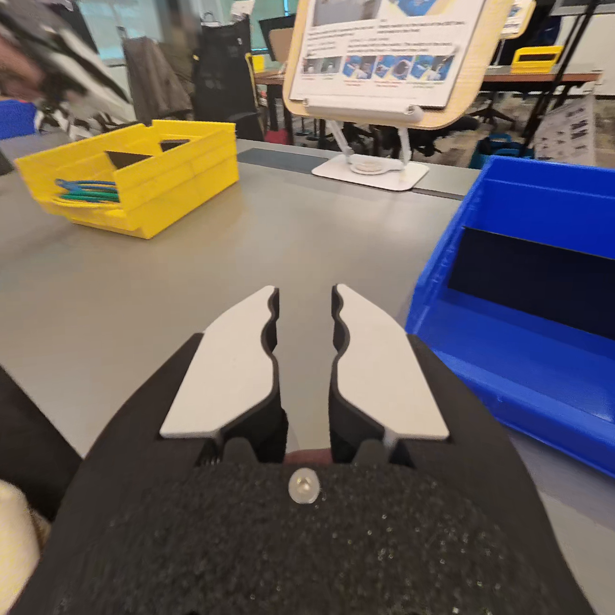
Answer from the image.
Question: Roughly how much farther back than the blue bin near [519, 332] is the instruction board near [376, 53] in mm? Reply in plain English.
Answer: 162mm.

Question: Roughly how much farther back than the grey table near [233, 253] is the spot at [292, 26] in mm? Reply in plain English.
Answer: 1732mm.

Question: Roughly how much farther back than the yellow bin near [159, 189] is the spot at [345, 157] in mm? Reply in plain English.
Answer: 252mm.

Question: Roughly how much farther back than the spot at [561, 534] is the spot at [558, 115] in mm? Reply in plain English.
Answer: 1486mm.

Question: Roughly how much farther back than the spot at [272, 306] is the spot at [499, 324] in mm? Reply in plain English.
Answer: 146mm.

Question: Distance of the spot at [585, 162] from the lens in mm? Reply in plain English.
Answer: Its depth is about 1610mm.

